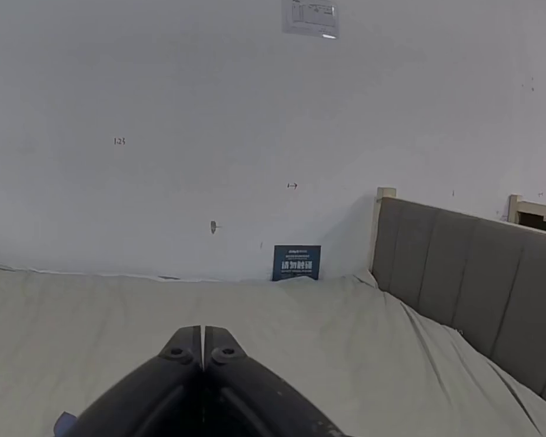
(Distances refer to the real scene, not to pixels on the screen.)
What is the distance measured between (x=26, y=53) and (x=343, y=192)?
1.321 m

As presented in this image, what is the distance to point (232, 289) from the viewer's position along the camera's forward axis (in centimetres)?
105.6

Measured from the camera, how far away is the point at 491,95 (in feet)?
4.423

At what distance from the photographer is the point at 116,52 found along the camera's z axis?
0.983 m

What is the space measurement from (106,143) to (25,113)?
1.160 ft

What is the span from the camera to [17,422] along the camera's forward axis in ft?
1.125

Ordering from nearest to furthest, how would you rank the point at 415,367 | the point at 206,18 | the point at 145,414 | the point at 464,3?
the point at 145,414
the point at 415,367
the point at 206,18
the point at 464,3

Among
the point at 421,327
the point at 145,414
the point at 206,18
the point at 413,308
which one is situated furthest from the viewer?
the point at 206,18

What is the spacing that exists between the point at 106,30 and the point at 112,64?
0.138m

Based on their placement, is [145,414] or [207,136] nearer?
[145,414]

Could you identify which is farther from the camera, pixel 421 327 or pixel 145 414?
pixel 421 327

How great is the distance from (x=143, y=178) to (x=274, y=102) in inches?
21.12

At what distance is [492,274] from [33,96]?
1.483m

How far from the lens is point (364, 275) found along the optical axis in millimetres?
1188

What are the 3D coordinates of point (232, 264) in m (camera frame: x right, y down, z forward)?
(-0.142, 0.169, 1.199)

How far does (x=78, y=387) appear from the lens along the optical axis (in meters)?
0.467

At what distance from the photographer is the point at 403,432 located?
0.452 m

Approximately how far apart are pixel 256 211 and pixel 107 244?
0.549 meters

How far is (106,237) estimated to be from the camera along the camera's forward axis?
108.3cm

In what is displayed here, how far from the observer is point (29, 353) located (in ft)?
1.674

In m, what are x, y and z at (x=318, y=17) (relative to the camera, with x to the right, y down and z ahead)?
(0.200, -0.752, 1.119)

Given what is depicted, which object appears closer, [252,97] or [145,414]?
[145,414]

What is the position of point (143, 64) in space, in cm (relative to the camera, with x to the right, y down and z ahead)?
(-43.6, -53.6, 101.4)
